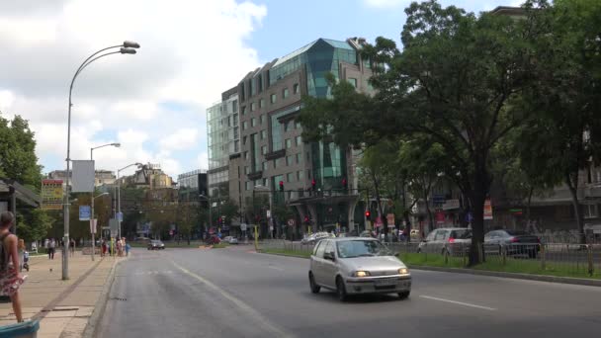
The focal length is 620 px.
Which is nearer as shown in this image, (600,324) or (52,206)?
(600,324)

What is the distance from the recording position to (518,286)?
17.3 metres

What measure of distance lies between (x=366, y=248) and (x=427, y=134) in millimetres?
12302

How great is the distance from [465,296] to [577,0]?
1214cm

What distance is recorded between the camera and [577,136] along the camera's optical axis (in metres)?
28.0

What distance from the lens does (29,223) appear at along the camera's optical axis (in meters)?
60.8

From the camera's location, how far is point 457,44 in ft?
70.2

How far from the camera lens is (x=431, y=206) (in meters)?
63.9

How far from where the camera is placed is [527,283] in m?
18.2

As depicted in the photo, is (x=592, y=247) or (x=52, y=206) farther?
(x=52, y=206)

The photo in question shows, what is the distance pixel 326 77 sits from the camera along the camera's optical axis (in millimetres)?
24578

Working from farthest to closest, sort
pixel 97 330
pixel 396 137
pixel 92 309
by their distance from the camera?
pixel 396 137, pixel 92 309, pixel 97 330

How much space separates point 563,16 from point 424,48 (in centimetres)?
503

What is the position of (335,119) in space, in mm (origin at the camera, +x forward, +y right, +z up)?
(24094, 1359, 1934)

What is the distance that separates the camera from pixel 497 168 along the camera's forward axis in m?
42.3

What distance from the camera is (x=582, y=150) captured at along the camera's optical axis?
2859cm

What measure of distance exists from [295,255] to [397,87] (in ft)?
80.6

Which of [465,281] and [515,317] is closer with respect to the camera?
[515,317]

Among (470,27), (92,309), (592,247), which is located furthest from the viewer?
(470,27)

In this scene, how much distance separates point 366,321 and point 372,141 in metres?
13.9

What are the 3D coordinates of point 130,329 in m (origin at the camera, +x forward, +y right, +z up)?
(12.11, -3.30, -3.13)

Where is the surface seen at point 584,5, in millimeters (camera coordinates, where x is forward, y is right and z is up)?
(21062, 9624, 5540)

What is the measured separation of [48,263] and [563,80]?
39.6 m
